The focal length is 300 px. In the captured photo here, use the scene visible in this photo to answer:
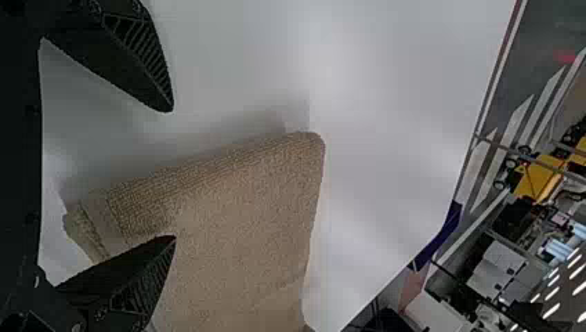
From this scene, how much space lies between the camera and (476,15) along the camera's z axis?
1.139 feet

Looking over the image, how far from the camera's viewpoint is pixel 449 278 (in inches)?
240.65

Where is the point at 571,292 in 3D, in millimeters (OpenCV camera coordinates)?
(5610, 2580, 5995)

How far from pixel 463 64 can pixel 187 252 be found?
0.40m

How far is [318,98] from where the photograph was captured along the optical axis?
0.25 metres

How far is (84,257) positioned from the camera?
0.637ft

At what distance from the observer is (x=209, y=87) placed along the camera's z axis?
0.614ft

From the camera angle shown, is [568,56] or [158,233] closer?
[158,233]

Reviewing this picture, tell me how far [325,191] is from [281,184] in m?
0.10

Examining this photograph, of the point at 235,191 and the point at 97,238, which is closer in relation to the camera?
the point at 97,238

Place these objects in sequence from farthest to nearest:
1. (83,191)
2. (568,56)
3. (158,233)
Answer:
1. (568,56)
2. (158,233)
3. (83,191)

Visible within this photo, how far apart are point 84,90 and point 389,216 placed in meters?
0.45

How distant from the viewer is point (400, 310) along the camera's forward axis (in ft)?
17.96

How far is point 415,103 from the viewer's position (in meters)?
0.36

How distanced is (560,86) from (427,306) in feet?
13.83

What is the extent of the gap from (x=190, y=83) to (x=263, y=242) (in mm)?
151

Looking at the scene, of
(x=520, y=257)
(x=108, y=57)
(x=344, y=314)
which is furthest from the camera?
(x=520, y=257)

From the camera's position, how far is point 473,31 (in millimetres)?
361

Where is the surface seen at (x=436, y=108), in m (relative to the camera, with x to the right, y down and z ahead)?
(0.193, -0.076, 0.402)

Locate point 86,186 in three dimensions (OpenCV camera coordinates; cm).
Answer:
(-11.9, 1.2, 17.0)

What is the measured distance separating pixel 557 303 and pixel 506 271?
3.203 ft

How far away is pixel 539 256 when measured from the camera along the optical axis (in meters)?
6.59

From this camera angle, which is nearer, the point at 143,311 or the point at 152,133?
the point at 143,311
